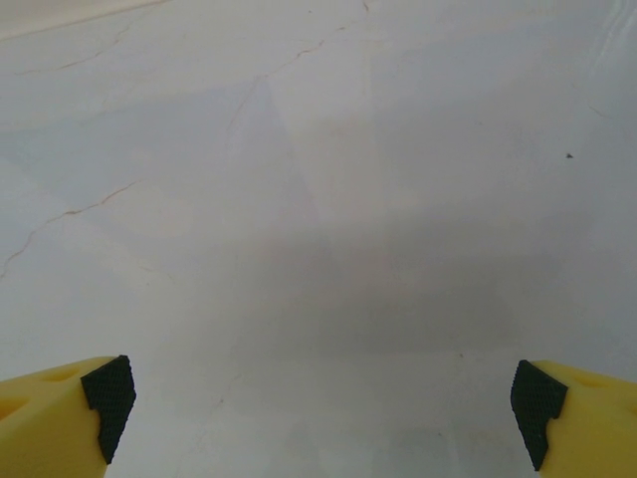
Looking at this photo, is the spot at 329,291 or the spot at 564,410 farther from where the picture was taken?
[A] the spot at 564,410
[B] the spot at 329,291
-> B
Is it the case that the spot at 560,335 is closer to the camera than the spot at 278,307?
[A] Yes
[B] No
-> A
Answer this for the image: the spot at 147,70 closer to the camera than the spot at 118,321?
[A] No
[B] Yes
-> A
